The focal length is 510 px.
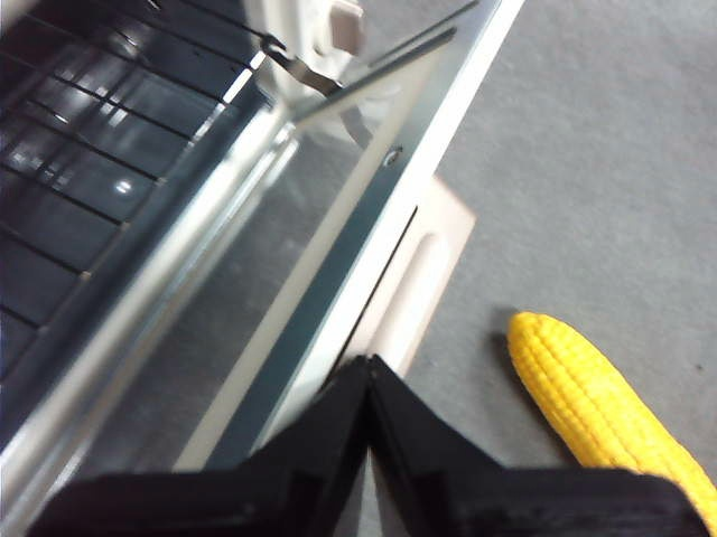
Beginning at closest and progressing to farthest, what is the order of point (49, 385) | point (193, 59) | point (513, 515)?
point (513, 515), point (49, 385), point (193, 59)

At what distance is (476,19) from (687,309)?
24.4 cm

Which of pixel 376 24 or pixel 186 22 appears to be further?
pixel 376 24

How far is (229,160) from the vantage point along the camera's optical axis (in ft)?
0.930

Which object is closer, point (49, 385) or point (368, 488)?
point (49, 385)

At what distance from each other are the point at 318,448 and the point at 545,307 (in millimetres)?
247

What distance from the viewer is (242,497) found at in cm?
5.4

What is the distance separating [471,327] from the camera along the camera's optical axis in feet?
0.973

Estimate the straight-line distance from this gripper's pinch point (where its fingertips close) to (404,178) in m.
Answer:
0.054

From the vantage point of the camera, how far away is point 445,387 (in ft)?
0.928

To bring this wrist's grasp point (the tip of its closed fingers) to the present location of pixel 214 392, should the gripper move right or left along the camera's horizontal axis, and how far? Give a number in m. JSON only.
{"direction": "left", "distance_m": 0.083}

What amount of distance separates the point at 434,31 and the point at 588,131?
221 mm

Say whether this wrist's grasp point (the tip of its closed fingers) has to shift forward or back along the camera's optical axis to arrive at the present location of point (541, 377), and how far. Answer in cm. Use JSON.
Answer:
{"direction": "forward", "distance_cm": 14.1}

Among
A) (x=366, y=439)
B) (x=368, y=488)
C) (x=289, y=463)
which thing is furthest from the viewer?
(x=368, y=488)

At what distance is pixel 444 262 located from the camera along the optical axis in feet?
0.500

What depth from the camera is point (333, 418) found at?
95 millimetres

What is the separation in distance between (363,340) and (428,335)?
6.57 inches

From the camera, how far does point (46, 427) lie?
22.9cm

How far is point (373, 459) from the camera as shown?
0.368 feet

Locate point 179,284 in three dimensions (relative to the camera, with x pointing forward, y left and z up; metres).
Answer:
(0.263, 0.097, -0.008)

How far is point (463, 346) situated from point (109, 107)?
0.248m

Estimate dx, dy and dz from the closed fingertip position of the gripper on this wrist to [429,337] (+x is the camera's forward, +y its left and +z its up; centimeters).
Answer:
(16.9, -3.5, -1.0)

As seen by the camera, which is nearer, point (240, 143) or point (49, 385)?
point (49, 385)

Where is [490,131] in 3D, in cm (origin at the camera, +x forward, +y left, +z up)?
(35.1, -8.5, 9.5)

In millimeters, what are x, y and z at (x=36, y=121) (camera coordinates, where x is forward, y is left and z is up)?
(276, 179, 80)

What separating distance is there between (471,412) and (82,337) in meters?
0.200

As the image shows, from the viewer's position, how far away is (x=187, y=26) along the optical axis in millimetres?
270
